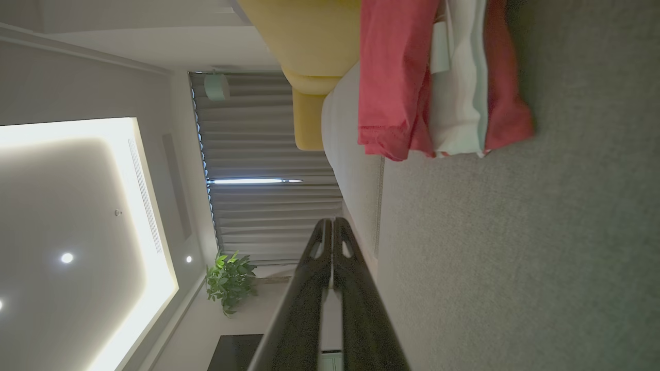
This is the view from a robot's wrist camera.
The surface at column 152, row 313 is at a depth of 276 cm.
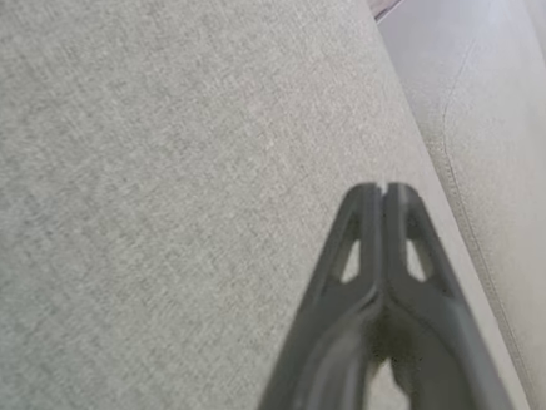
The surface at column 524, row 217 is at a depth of 72 cm.
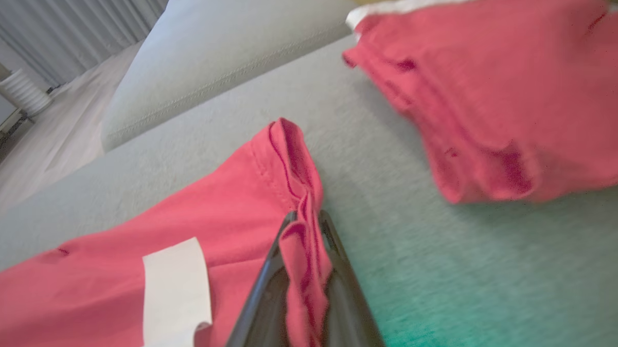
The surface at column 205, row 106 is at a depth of 28 cm.
